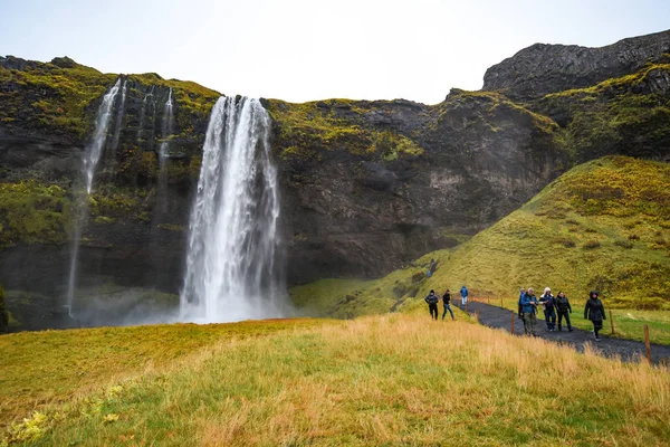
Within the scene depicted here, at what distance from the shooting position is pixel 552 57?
241 ft

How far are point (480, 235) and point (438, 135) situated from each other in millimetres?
19545

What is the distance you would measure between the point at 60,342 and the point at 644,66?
85.0 meters

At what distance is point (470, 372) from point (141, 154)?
5305 centimetres

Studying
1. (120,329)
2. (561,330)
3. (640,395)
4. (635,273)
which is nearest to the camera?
(640,395)

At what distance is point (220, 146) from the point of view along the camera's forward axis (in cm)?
5175

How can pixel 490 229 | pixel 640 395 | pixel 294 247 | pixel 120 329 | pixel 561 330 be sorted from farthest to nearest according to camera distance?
pixel 294 247
pixel 490 229
pixel 120 329
pixel 561 330
pixel 640 395

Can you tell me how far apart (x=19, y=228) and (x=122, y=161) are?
1428cm

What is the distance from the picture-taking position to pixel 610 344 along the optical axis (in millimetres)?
14336

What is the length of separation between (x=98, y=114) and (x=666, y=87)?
267ft

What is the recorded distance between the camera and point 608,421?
592cm

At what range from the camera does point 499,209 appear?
56375 mm

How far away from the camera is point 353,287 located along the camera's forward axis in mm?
59031

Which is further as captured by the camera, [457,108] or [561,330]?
[457,108]

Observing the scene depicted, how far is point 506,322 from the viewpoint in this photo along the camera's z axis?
21.2 metres

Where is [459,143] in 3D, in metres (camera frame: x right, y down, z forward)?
(20.06, -12.86, 58.22)

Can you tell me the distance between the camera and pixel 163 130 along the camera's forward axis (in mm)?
51469

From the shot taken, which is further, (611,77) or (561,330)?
(611,77)

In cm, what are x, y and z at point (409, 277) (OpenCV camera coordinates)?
(1067, 778, 5191)

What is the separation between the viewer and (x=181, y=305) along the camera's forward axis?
53.2 m

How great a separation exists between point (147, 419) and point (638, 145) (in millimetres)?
66639

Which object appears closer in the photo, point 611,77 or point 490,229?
point 490,229

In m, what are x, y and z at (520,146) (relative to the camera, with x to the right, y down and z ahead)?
(29.25, -12.03, 56.84)
